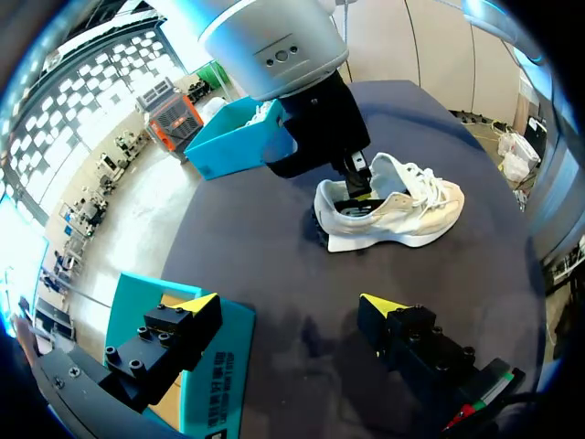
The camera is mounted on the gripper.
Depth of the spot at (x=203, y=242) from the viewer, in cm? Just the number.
46.5

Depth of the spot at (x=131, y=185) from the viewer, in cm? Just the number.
400.9

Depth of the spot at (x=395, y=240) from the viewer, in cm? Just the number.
29.2

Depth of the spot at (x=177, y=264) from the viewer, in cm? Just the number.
45.6

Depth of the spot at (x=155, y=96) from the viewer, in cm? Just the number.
195.3

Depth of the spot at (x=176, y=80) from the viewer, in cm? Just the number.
444.8

